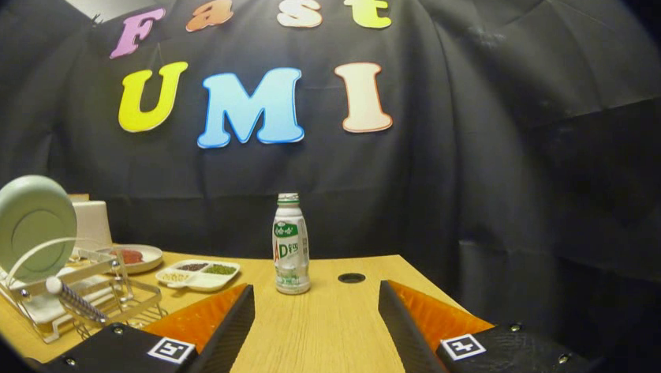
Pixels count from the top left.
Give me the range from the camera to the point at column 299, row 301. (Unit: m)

0.389

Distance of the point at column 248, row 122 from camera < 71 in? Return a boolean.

True

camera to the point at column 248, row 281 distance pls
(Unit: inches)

18.8

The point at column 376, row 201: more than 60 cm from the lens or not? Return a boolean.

True

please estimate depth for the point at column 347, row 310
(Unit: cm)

34.8

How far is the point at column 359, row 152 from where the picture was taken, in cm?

79.0

